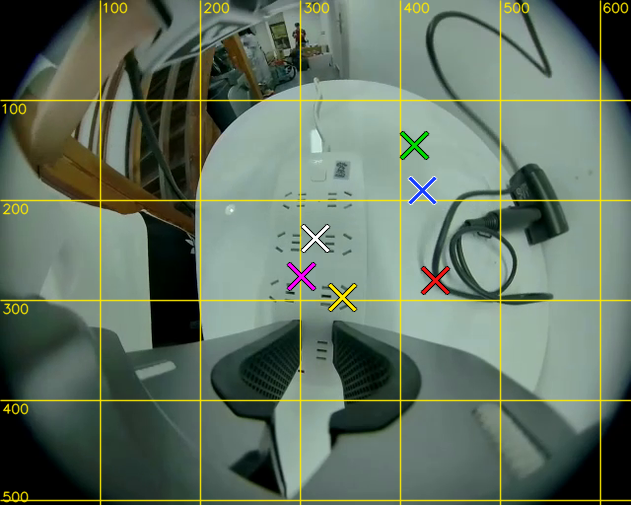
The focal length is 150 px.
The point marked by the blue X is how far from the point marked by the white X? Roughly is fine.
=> Around 146 mm
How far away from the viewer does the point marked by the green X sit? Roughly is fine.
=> Around 174 mm
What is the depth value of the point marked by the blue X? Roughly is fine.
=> Around 153 mm
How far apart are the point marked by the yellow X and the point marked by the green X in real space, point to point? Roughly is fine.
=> Around 240 mm
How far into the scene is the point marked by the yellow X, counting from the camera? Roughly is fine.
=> Around 118 mm
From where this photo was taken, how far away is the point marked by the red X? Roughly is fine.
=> Around 125 mm
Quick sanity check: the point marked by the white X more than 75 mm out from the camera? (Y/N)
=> Y
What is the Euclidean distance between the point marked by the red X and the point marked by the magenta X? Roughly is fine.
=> Around 133 mm
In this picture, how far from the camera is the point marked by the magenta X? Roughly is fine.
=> Around 125 mm
